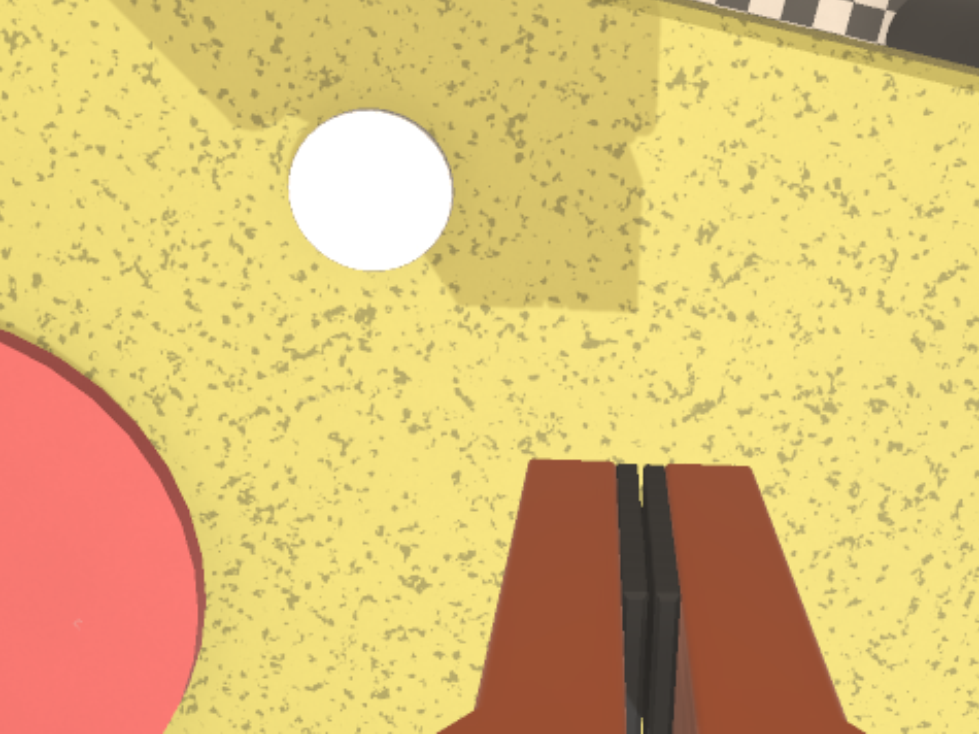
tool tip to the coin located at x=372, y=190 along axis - 4.3 centimetres.
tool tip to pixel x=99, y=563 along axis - 4.0 centimetres.
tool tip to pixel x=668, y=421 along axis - 4.5 centimetres.
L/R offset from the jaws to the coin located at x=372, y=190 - 3.5 centimetres to the left.
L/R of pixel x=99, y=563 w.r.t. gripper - Left.
